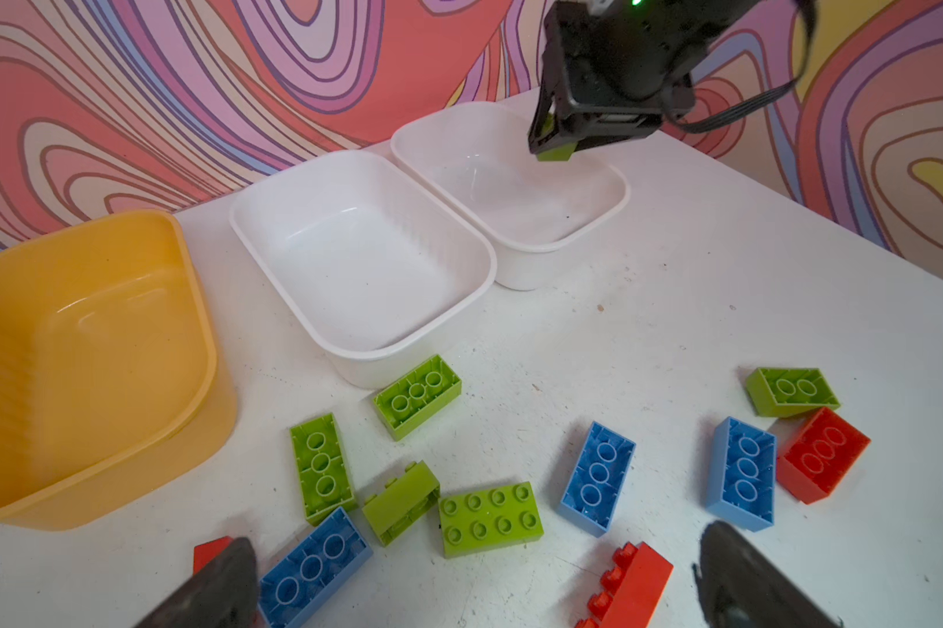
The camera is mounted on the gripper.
**Question:** If things can only be pushed rightward in the camera's view, which of the red lego at (829, 444) or the blue lego at (590, 497) should be pushed to widen the gap between them?
a) the blue lego b) the red lego
**Answer:** b

**Question:** Suppose the blue brick at (328, 557) is to be moved into the blue lego at (590, 497)'s column of the photo. Is the needed shift toward the left?
a) no b) yes
**Answer:** a

**Question:** In a NumPy image array indexed as img[row, col] with row 0 at the top, is the row index of the blue brick at (328, 557) smaller than that of the red lego at (829, 444)?
a) yes b) no
**Answer:** b

**Question:** If a detector's box for the red lego at (829, 444) landed squarely on the blue brick at (328, 557), is the box displaced to the right or left of where it belongs?
a) left b) right
**Answer:** a

